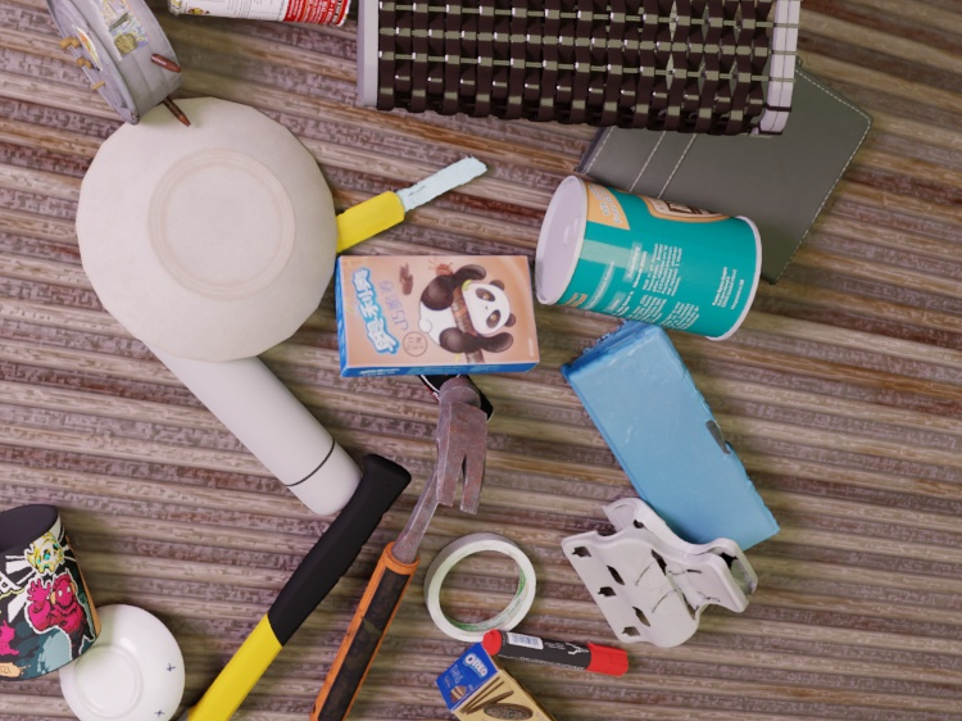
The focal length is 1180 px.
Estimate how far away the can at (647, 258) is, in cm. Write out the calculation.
Edges: (538, 234), (758, 281)
Actual size across the view: about 17.4 cm
Apparent size = sqrt((758 - 538)^2 + (281 - 234)^2) = 225 px
Distance = focal length * actual size / apparent size = 1180 * 17.4 / 225 = 91.3 cm
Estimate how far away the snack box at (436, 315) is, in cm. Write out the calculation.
Edges: (335, 316), (534, 311)
Actual size across the view: about 15.1 cm
Apparent size = sqrt((534 - 335)^2 + (316 - 311)^2) = 199 px
Distance = focal length * actual size / apparent size = 1180 * 15.1 / 199 = 89.5 cm
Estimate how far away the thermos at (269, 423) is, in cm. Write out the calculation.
Edges: (163, 352), (328, 515)
Actual size across the view: about 17.4 cm
Apparent size = sqrt((328 - 163)^2 + (515 - 352)^2) = 232 px
Distance = focal length * actual size / apparent size = 1180 * 17.4 / 232 = 88.5 cm
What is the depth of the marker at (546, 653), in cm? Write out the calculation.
Edges: (481, 640), (628, 663)
Actual size across the view: about 12.8 cm
Apparent size = sqrt((628 - 481)^2 + (663 - 640)^2) = 149 px
Distance = focal length * actual size / apparent size = 1180 * 12.8 / 149 = 101.4 cm
